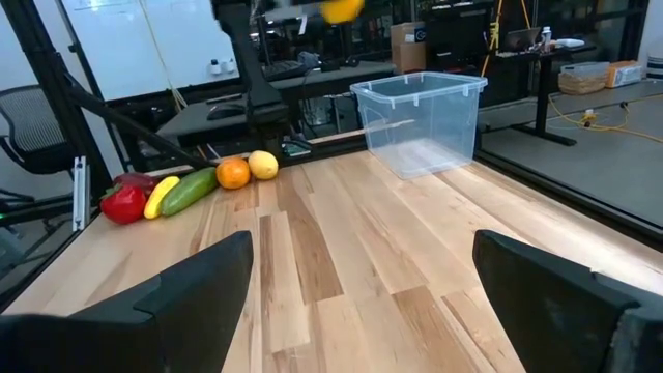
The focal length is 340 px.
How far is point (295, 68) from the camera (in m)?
1.121
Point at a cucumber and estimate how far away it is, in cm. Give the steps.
Location: (199, 182)
Edges: (161, 207), (215, 173)
Apparent span = √((215 - 161)² + (207 - 173)²) = 64 px
Real span ≈ 12.0 cm
Distance from the camera = focal length · real span / apparent span = 340 · 12.0 / 64 = 63.8 cm
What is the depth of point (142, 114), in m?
2.905
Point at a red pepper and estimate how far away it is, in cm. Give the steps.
Location: (125, 200)
Edges: (122, 223), (124, 185)
Apparent span = √((124 - 122)² + (223 - 185)²) = 38 px
Real span ≈ 6.7 cm
Distance from the camera = focal length · real span / apparent span = 340 · 6.7 / 38 = 59.9 cm
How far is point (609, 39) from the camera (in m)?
3.637
